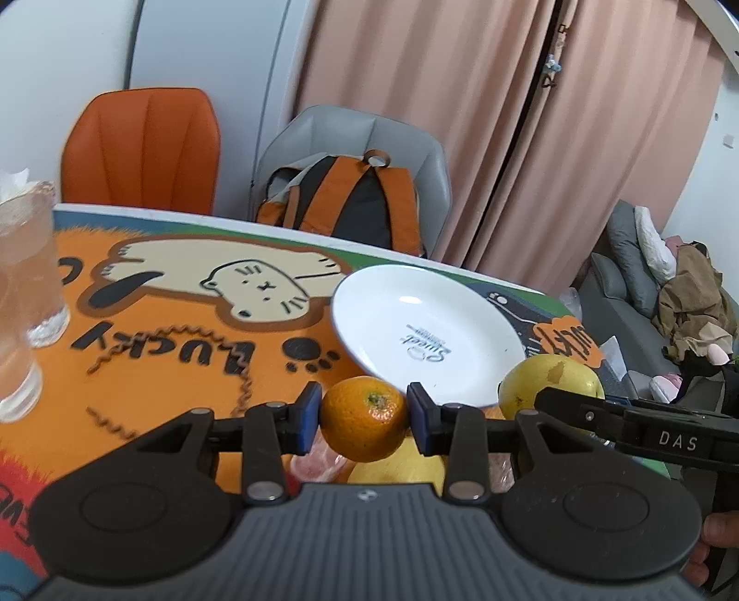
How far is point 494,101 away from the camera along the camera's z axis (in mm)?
1250

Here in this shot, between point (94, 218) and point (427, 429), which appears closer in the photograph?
point (427, 429)

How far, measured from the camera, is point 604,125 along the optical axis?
1278mm

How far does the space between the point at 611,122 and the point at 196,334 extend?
2.01 metres

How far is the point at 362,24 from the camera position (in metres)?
1.06

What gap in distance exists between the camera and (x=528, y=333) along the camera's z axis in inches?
17.59

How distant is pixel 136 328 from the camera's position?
0.27 meters

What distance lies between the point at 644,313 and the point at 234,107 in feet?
7.37

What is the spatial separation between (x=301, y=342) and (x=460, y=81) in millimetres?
1435

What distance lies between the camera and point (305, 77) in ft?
3.87

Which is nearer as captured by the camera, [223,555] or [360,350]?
[223,555]

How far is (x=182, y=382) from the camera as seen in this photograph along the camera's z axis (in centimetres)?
24.7

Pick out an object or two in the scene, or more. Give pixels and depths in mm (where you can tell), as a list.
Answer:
- grey chair [359,151]
- orange-and-black backpack [351,203]: 713 mm
- orange chair [139,147]: 744 mm

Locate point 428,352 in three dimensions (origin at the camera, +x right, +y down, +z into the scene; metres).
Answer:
(0.064, 0.047, 0.350)

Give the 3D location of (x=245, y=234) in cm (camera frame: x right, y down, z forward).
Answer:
(-17.0, -10.2, 45.4)

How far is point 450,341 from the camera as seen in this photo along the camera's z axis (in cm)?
37.4

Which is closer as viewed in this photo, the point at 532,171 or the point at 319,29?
the point at 319,29

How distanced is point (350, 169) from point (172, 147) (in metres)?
0.53
